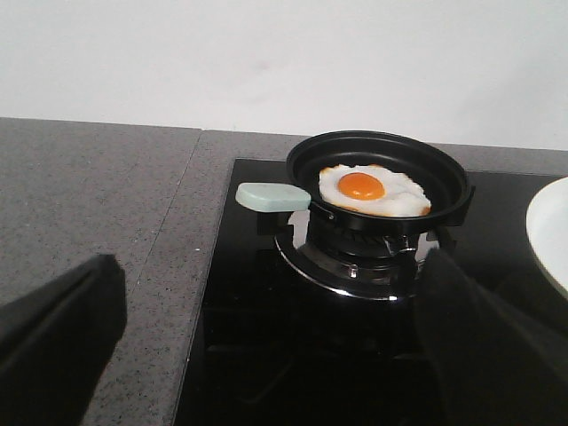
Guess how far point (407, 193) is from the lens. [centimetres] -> 39.2
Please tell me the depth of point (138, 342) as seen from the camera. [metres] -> 0.331
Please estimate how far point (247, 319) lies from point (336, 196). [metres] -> 0.130
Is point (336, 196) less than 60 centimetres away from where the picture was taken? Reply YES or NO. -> YES.
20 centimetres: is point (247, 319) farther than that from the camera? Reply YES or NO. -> YES.
